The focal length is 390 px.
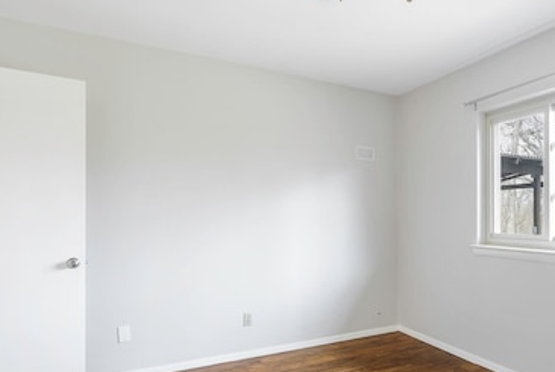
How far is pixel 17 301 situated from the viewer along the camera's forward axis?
2.57m

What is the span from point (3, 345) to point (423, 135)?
3.40m

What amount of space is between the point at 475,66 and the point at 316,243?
2034 millimetres

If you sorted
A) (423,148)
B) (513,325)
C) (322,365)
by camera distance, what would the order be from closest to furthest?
1. (513,325)
2. (322,365)
3. (423,148)

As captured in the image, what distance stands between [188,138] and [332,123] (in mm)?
1298

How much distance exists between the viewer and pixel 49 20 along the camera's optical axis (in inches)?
116

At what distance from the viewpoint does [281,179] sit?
3474 millimetres

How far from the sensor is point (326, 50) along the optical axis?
3.01 meters

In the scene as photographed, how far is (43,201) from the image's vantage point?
268 cm

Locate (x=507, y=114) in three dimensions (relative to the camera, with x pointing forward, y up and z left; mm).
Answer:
(2753, 559, -1795)

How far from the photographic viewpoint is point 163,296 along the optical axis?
309 centimetres

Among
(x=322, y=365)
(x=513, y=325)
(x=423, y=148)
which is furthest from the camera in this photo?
(x=423, y=148)

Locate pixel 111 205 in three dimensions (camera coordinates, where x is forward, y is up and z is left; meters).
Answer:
(3.04, -0.16, 1.12)

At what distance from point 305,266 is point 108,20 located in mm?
2305

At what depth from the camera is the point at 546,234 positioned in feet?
7.82

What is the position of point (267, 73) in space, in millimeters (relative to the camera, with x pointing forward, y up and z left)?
(3498, 951, 35)

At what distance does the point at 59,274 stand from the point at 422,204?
2.83 metres

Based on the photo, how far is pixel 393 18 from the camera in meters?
2.45

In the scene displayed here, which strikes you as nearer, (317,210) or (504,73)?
(504,73)

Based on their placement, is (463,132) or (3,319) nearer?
(3,319)

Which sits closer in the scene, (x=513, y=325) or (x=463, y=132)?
(x=513, y=325)

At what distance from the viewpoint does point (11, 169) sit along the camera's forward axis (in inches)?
104

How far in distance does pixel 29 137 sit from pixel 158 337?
157cm
